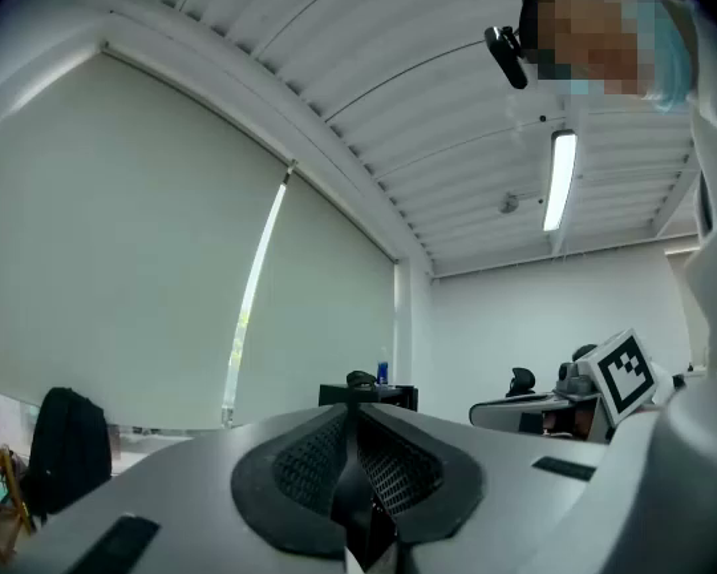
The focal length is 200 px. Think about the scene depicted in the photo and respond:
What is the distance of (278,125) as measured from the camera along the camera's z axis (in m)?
1.208

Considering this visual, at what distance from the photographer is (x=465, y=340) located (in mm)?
2839

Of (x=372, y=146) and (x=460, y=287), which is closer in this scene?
(x=372, y=146)

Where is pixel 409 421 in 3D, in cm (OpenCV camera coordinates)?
(2.3, 5.9, 7.6)

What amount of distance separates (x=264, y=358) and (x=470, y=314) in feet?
9.887

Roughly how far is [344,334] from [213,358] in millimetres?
1016

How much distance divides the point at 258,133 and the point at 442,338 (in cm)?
341.3

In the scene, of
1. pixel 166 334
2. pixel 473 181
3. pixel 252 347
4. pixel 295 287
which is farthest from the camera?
pixel 473 181

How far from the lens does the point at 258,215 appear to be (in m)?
1.167

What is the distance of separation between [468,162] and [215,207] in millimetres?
2114

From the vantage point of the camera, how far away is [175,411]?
0.594 m

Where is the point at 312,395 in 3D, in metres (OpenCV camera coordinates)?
(-0.308, 0.731, 1.219)

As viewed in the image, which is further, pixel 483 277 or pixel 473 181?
pixel 483 277

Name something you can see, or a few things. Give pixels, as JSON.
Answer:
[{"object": "dark backpack", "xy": [64, 449]}]

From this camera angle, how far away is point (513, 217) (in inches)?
84.71

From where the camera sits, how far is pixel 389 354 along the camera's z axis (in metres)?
2.204

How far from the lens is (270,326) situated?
3.587 feet

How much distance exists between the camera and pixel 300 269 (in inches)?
54.27
